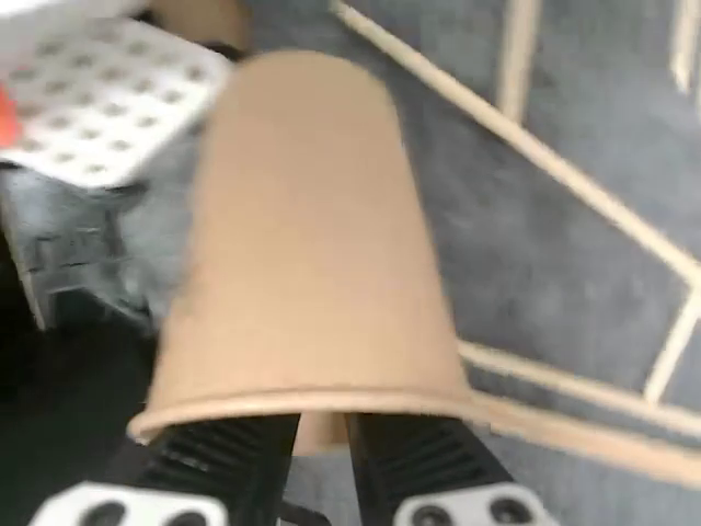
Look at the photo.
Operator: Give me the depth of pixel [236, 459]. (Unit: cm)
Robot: 8.6
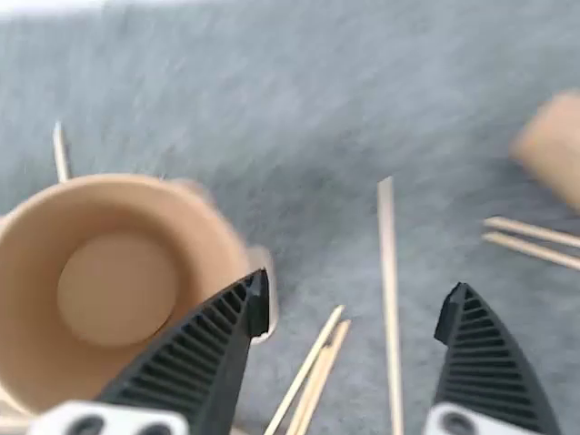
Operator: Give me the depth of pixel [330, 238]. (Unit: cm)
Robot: 32.5
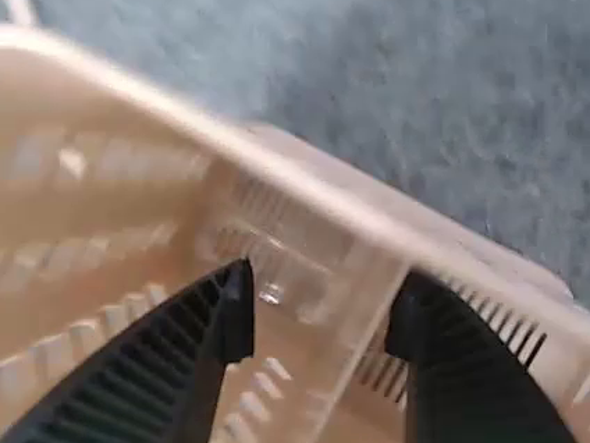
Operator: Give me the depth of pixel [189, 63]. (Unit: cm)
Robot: 24.7
